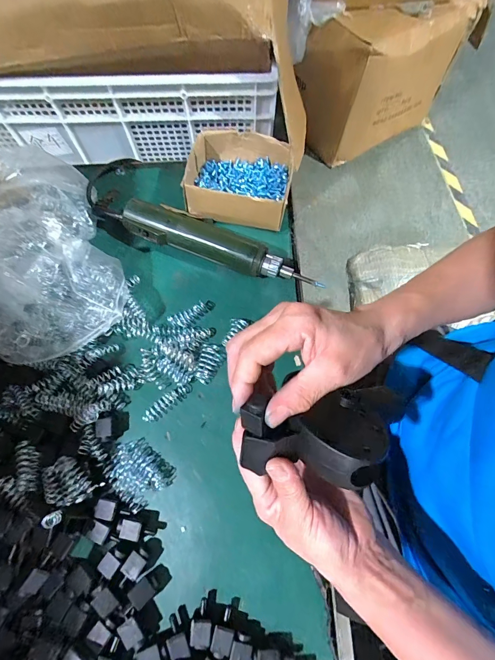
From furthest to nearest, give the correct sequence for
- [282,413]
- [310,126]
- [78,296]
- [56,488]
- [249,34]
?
[310,126] → [249,34] → [78,296] → [56,488] → [282,413]

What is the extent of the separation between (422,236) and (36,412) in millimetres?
1324

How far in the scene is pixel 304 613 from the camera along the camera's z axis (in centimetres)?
31.9

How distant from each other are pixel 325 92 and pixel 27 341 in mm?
1205

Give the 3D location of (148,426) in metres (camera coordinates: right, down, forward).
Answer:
(-0.107, 0.105, 0.370)

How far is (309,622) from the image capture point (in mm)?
316

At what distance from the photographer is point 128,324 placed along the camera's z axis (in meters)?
0.40

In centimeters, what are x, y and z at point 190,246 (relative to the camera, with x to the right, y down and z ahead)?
(-6.9, -10.1, 41.1)

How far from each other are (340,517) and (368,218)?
1216mm

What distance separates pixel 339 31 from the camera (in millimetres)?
996

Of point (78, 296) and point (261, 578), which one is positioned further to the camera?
point (78, 296)

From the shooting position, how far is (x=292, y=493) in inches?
9.66

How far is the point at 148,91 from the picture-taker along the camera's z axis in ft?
2.43

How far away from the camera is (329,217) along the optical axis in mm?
1256

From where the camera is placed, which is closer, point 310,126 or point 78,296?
point 78,296

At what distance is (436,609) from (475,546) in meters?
0.07

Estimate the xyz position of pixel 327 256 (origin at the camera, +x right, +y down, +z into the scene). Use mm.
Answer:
(287, -262, 1218)

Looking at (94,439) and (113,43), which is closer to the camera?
(94,439)

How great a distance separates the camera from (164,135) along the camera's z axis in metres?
0.85

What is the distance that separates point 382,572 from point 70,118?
3.270ft

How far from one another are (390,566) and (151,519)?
221 millimetres

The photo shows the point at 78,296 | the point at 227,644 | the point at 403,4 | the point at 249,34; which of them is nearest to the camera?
the point at 227,644

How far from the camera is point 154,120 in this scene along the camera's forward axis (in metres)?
0.81
